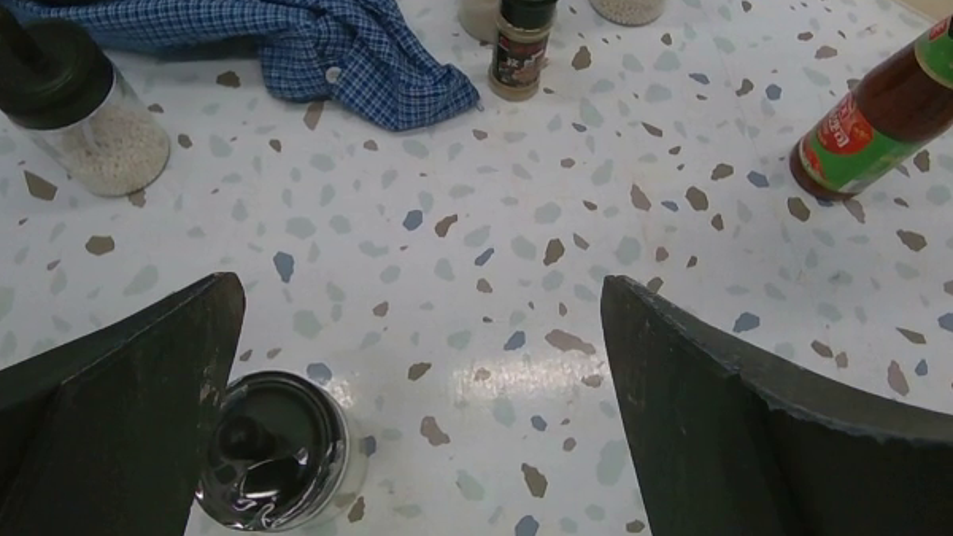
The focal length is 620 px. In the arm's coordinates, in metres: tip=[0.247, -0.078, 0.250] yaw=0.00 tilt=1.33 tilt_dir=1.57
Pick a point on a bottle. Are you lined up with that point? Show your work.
Bottle: at (898, 107)
Going straight down, the gripper lands at: (433, 424)
Offset right in the picture: about 0.263 m
Offset up in the picture: about 0.156 m
Picture right, in the arm's axes = (cos(yaw), sin(yaw)) = (cos(0.00), sin(0.00)) = (1.000, 0.000)
Picture up, in the arm's axes = (-sin(yaw), cos(yaw)) = (0.000, 1.000)
Move = offset right * picture right + offset up * picture up = 0.263 * (1.000, 0.000) + 0.156 * (0.000, 1.000) = (0.263, 0.156) m
New position = tip + move = (0.247, -0.078) + (0.263, 0.156) = (0.510, 0.078) m
Distance to move = sqrt(0.263^2 + 0.156^2) = 0.306 m
Lined up (within 0.02 m)? 0.306 >= 0.02, so no
